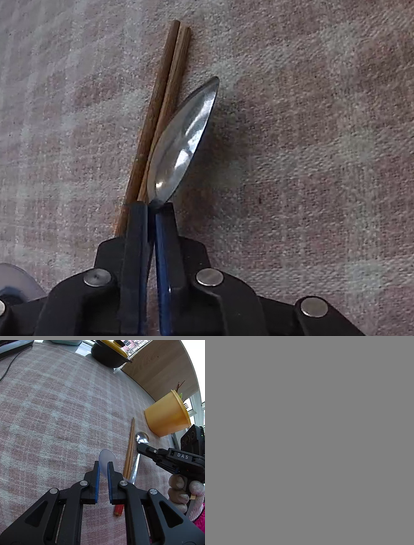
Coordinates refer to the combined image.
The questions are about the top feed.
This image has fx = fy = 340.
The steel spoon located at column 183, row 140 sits 117 millimetres from the camera.
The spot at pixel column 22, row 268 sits 187 millimetres from the camera.
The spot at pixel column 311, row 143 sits 110 millimetres from the camera.
